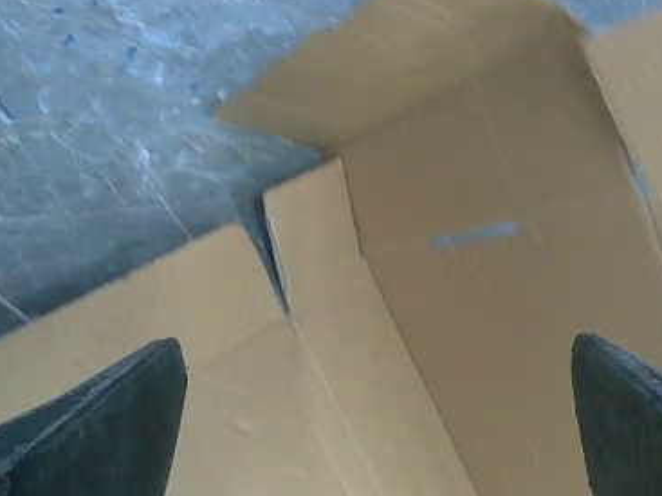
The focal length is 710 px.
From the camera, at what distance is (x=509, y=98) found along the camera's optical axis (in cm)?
26.0

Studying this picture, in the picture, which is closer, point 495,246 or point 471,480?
point 495,246

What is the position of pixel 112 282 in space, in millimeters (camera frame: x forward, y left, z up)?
(306, 92, -15)

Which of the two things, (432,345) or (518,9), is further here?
(432,345)

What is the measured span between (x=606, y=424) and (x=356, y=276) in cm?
26.0

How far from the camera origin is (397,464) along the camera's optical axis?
37.0cm

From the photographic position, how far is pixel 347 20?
0.242 metres

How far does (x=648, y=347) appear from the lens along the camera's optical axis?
0.821 ft

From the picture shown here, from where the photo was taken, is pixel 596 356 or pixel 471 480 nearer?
pixel 596 356

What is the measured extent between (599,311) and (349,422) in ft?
0.486

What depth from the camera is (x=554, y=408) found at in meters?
0.313

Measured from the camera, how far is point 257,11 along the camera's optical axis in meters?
0.374

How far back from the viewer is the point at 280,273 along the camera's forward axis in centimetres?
35.2

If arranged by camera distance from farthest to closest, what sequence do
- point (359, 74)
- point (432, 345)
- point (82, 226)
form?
1. point (432, 345)
2. point (82, 226)
3. point (359, 74)

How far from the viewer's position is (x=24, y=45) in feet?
0.996

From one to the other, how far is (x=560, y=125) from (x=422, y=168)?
85 millimetres

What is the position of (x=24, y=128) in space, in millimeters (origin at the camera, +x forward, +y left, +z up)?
(297, 125, 49)

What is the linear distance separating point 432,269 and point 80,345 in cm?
16.2

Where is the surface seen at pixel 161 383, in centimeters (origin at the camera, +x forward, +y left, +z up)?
(13.7, 3.2, -2.6)

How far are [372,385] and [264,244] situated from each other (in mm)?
94

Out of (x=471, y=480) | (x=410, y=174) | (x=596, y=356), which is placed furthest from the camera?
(x=471, y=480)

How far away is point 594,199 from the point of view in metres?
0.244

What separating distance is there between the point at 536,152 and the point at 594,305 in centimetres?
6.3
